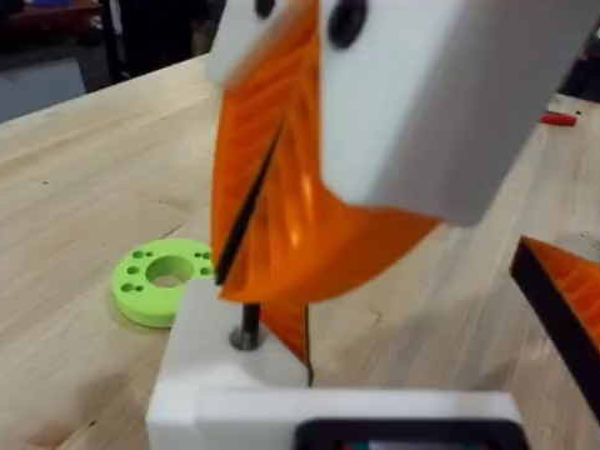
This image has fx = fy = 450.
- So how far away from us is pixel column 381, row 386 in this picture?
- roughly 32.6 cm
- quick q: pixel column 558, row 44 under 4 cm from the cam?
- no
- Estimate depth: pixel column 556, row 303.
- roughly 11.3 cm
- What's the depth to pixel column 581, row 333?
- roughly 10.2 cm
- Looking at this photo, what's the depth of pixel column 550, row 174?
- roughly 60.3 cm
